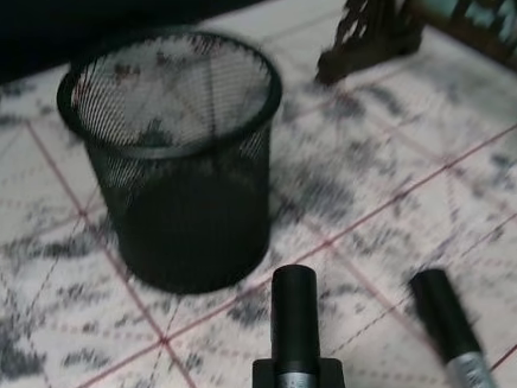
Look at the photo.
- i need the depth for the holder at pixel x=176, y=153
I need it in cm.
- Somewhere near 16.2 cm.
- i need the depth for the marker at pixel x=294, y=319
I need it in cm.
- Somewhere near 16.7 cm.
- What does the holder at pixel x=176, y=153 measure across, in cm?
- Something like 7.6 cm.
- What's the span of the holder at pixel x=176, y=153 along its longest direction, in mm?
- Somewhere around 126 mm.
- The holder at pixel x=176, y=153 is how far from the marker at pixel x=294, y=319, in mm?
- Approximately 72 mm.
